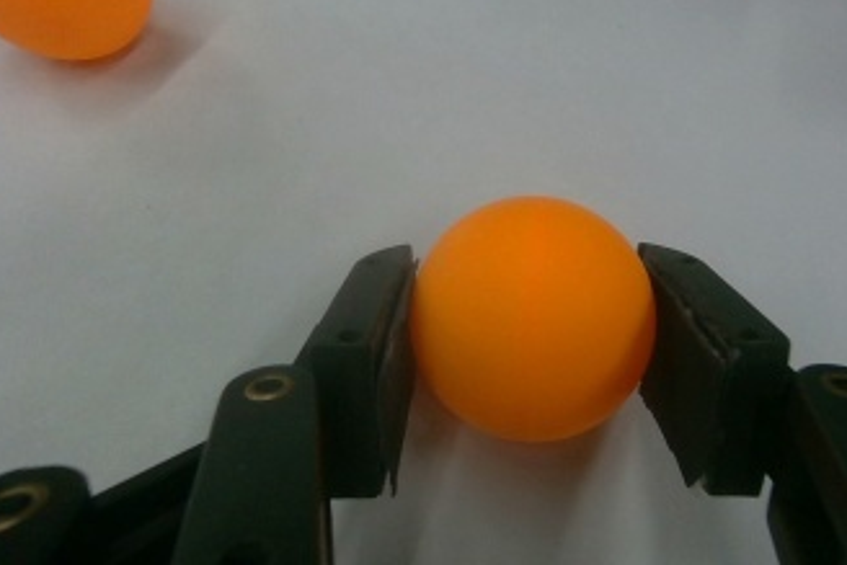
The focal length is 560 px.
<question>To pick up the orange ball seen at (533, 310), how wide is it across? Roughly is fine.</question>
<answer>around 34 millimeters</answer>
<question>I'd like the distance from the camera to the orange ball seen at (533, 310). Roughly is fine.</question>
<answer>around 69 millimeters</answer>
